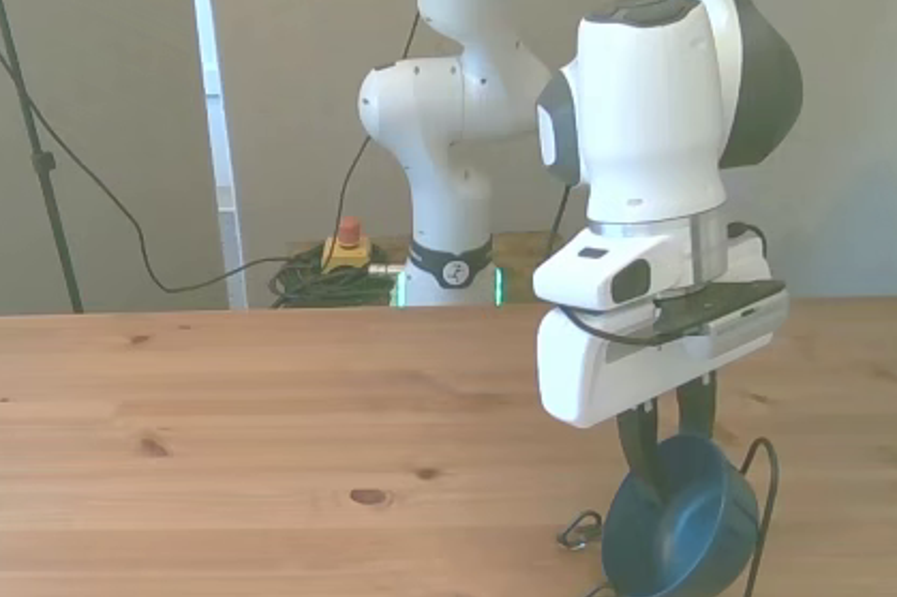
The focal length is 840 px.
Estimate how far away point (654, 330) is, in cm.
56.7
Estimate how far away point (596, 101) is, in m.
0.522
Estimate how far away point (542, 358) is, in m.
0.560
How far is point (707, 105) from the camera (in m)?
0.506
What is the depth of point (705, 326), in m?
0.585
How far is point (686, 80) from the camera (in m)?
0.498
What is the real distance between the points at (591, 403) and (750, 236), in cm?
18.7
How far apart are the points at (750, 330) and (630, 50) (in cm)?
23.1
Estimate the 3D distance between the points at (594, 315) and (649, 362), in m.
0.070
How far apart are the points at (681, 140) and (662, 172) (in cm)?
2.1
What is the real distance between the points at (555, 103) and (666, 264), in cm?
13.9
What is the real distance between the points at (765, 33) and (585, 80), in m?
0.158
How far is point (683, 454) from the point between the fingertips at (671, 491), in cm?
2.9
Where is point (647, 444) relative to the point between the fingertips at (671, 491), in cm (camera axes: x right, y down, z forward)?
-3.3, -3.9, -3.9
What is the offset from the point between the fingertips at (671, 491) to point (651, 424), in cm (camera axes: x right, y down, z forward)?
-3.0, -5.3, -4.1
